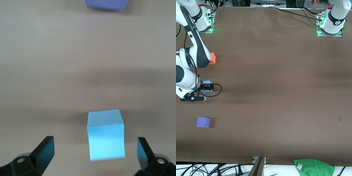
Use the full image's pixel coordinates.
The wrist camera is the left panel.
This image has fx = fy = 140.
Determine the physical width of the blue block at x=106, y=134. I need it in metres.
About 0.058 metres.
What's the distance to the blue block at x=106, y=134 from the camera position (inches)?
It's roughly 8.9 inches from the lens.
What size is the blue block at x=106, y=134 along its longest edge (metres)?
Approximately 0.084 metres.
